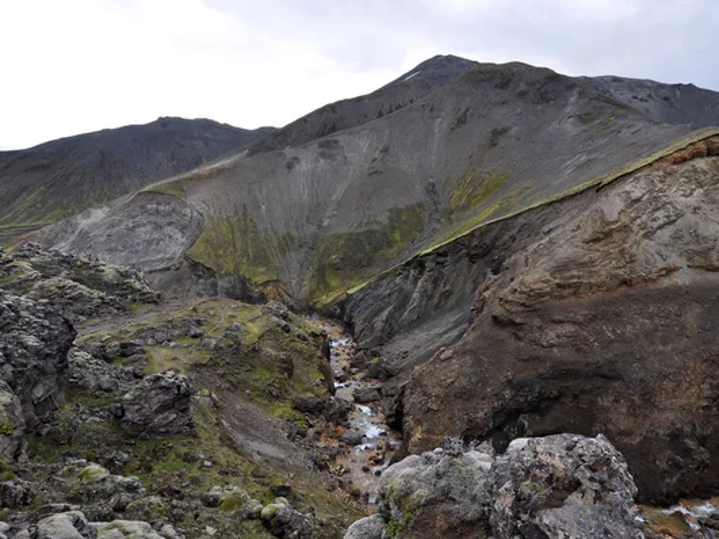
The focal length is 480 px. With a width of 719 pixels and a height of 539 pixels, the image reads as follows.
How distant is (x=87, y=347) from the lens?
122 feet

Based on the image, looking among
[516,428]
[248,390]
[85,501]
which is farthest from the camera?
[248,390]

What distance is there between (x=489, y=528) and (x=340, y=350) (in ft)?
185

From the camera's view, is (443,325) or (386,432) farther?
(443,325)

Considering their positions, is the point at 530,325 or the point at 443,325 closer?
the point at 530,325

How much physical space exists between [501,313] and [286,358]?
65.8 feet

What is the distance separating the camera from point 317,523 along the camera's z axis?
21.5m

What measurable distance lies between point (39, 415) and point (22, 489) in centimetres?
953

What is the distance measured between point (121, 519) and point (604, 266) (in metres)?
36.1

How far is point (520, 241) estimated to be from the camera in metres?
54.8

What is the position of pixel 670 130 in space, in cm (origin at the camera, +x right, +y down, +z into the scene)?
(4277, -1904, 6637)

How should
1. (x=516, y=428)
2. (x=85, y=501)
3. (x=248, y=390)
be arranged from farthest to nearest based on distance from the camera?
(x=248, y=390)
(x=516, y=428)
(x=85, y=501)

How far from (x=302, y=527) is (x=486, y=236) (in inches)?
1908

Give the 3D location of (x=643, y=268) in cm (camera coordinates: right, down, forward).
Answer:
(2171, -4, 3687)

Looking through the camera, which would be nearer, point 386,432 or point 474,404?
point 474,404

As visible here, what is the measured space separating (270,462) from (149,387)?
8.84 m

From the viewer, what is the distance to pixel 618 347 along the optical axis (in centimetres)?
3380

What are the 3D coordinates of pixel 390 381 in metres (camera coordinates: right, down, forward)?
(3.25, 11.67, 50.12)

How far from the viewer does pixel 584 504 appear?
11034mm

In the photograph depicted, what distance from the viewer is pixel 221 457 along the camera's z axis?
26.1 m

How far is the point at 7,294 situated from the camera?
2707 cm

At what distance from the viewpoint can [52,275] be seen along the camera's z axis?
57.8 meters

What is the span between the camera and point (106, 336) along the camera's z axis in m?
41.6
